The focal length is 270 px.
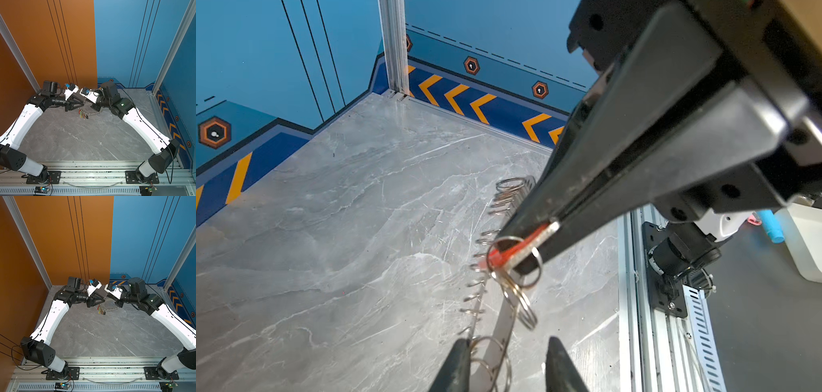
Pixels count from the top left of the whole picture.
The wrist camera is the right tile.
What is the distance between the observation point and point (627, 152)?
0.083 m

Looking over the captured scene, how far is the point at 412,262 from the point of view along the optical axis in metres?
0.461

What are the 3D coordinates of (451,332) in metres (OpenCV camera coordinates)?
(-0.086, 0.192, 0.406)

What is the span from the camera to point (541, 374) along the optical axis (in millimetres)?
397

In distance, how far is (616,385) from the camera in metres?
0.410

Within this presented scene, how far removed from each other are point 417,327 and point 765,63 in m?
0.443

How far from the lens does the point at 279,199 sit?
482 mm

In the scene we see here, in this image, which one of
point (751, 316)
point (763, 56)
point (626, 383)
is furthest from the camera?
point (751, 316)

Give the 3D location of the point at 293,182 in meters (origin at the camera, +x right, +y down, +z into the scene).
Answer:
(-0.409, -0.025, 0.511)

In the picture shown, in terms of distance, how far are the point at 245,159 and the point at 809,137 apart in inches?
26.30

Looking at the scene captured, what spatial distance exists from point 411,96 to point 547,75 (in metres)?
0.423

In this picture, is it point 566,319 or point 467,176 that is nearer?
point 566,319

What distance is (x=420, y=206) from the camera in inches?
21.15

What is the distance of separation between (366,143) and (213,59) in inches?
10.25

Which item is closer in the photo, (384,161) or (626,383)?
(626,383)

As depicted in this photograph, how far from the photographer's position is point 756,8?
0.077 meters

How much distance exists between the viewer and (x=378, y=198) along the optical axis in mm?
528
